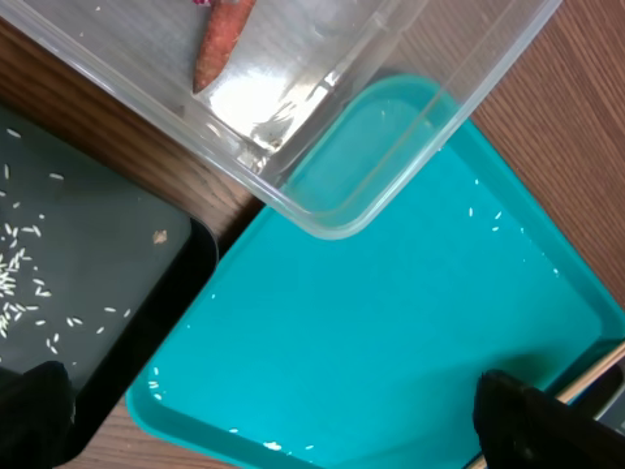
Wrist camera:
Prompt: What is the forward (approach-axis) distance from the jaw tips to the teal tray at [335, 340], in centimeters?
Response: ~19.0 centimeters

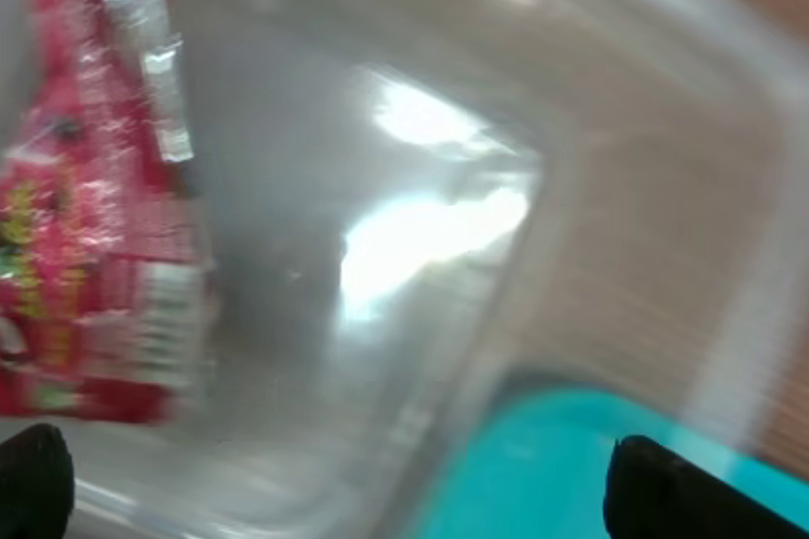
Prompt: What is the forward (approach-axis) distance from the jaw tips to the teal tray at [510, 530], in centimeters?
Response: ~8.6 centimeters

